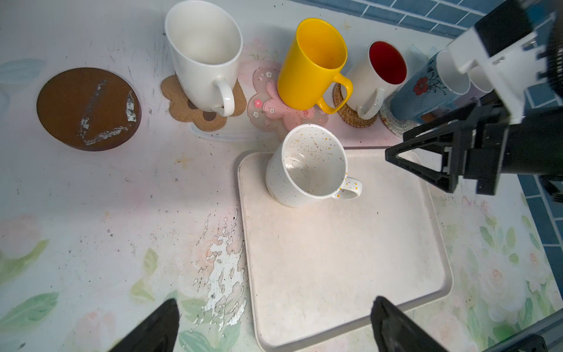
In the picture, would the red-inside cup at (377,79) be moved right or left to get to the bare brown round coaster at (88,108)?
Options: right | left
left
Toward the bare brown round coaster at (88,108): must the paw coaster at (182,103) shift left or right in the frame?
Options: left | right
left
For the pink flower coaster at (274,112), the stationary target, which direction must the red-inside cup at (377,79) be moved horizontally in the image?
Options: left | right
left
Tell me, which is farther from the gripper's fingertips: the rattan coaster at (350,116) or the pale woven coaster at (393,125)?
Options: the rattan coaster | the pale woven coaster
the pale woven coaster
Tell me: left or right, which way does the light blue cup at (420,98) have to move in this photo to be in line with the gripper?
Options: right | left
left
